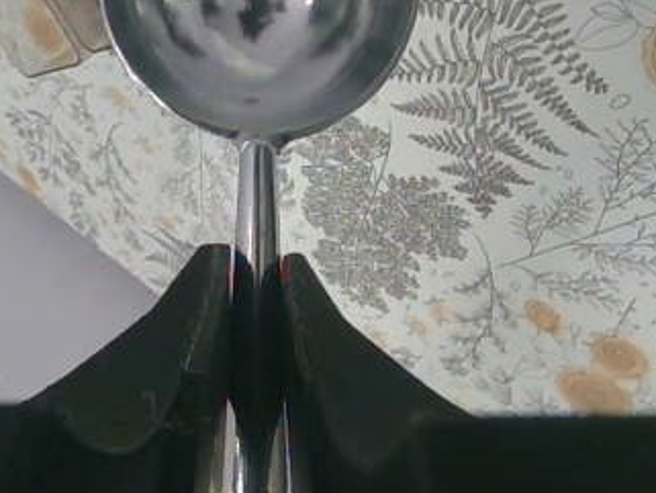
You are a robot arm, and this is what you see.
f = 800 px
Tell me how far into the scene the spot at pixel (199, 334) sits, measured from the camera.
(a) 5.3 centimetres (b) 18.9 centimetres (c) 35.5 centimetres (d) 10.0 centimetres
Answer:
d
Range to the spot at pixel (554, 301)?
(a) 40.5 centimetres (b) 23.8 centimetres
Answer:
a
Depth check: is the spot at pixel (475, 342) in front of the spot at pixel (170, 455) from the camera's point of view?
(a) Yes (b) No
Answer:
b
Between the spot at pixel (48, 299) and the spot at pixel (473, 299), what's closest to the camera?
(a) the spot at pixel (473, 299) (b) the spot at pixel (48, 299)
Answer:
a
